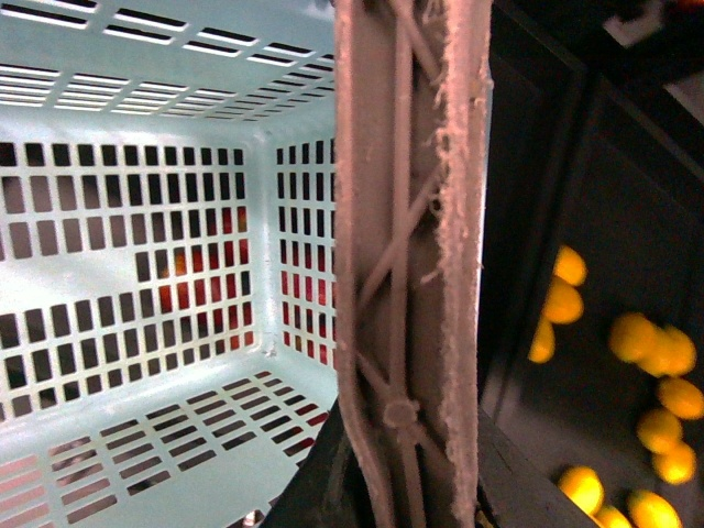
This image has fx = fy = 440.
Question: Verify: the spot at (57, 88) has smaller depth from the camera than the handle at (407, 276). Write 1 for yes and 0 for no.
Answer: 0

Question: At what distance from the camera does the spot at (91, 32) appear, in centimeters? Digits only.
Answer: 16.2

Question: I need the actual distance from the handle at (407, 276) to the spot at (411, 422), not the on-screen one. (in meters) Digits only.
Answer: 0.023

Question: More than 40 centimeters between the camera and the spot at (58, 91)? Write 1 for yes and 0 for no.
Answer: 0

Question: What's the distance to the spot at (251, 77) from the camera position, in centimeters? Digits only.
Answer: 22.4

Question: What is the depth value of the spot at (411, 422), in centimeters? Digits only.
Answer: 6.7

